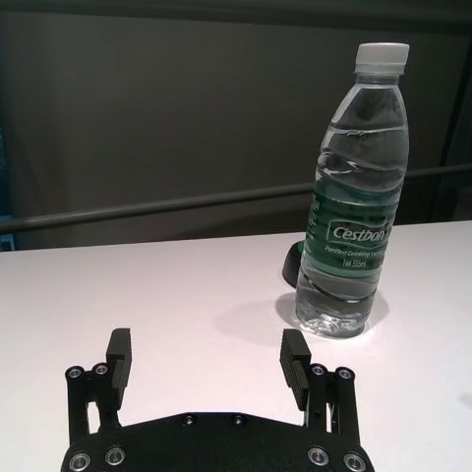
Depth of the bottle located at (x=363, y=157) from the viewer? Around 26.9 cm.
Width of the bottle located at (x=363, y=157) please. Around 6.1 cm.
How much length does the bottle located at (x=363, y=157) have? Around 22.7 cm.
